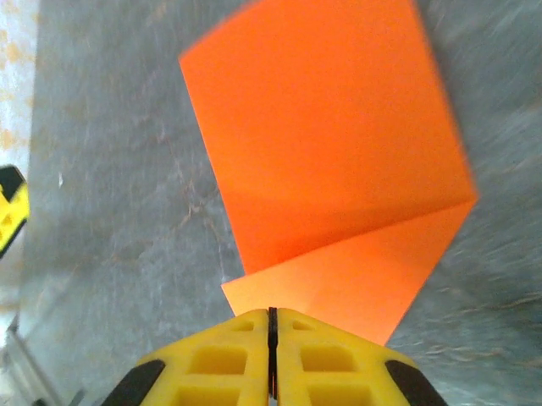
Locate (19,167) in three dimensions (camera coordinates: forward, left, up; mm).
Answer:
(533, 415, 53)

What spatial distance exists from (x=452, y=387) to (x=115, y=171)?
11.44 inches

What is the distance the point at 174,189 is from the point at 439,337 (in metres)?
0.18

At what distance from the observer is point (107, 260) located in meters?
0.30

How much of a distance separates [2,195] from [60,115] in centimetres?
26.0

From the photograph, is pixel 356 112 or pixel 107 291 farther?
pixel 107 291

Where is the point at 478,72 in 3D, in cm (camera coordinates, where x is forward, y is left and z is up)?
(11.0, -6.8, 4.3)

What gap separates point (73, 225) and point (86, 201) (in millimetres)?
47

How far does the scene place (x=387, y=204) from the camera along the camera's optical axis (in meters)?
0.12

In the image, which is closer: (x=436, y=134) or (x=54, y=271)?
(x=436, y=134)

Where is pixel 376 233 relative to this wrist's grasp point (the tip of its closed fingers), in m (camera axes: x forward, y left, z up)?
(0.030, -0.038, 0.023)

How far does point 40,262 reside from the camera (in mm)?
453

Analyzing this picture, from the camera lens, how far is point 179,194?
22.7cm

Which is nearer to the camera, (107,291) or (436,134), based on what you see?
(436,134)

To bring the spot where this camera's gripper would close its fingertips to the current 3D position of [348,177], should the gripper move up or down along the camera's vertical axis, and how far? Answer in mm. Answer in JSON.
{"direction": "up", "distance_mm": 44}

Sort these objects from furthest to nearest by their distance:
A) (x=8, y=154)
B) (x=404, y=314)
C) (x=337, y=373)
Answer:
(x=8, y=154), (x=404, y=314), (x=337, y=373)

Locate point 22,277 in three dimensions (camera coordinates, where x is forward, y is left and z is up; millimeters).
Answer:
(517, 397, -122)

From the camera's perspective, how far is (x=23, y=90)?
0.54 metres

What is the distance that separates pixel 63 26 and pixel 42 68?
96 mm

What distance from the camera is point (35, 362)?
1.468ft

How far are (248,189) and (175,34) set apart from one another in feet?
0.54

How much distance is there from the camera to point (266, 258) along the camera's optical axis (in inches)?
5.60

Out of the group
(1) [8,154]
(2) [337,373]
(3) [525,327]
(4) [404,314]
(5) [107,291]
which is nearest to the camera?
(2) [337,373]

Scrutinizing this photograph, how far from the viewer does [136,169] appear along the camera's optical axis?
0.885 ft

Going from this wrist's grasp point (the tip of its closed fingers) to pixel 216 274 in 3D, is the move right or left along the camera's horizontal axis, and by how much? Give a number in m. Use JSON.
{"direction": "left", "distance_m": 0.035}

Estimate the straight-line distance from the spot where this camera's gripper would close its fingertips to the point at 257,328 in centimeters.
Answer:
1.7

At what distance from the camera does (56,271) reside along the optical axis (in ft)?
1.32
